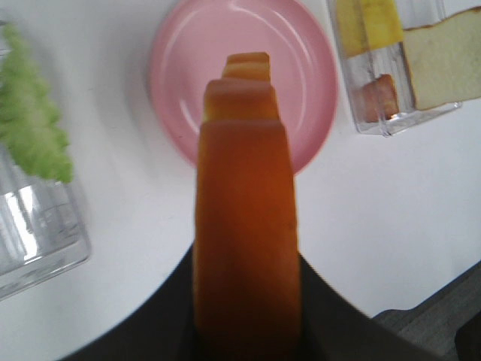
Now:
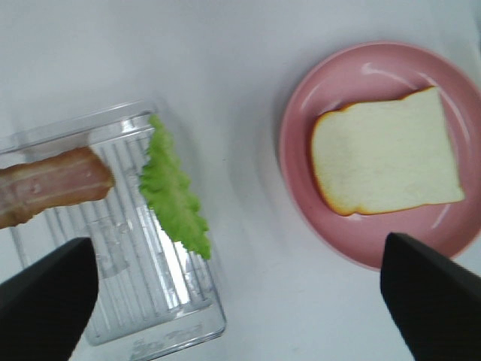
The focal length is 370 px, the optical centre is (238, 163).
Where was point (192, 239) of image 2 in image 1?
[52, 165]
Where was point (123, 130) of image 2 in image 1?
out of view
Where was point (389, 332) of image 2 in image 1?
hidden
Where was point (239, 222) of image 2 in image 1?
[105, 155]
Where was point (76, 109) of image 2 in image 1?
out of view
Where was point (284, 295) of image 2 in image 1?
[156, 223]
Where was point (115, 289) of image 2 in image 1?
out of view
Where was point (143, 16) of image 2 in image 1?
out of view
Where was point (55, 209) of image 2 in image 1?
out of view
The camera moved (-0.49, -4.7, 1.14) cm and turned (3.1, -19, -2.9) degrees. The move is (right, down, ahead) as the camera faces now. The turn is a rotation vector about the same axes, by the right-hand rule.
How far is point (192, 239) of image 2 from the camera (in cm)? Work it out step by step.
Same point in image 1: (52, 165)
Lens distortion: small
Without the rotation = (52, 165) rotated by (-3.1, 19, 2.9) degrees = (188, 178)
Disparity in y = 178 − 239 = -61 px
Pixels from centre = 178 − 163 = 15 px
Depth = (focal length × move down − pixels from centre × move ahead) / disparity = (370 × (-4.7) − 15 × 1.14) / (-61) = (-1739 − 17.1) / (-61) = -1756.1 / (-61) = 28.8 cm
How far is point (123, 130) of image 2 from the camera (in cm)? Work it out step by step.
Same point in image 1: out of view, so can't triangulate
Depth by eye ≈ 34.4 cm
